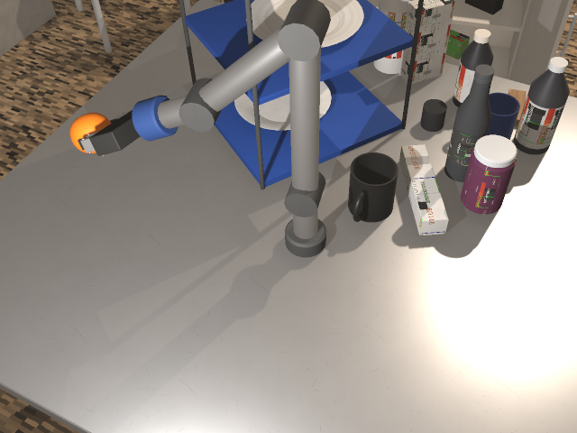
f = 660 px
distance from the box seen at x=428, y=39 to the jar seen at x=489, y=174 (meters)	0.4
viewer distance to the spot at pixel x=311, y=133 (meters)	0.9
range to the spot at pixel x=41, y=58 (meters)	2.8
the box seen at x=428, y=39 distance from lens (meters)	1.3
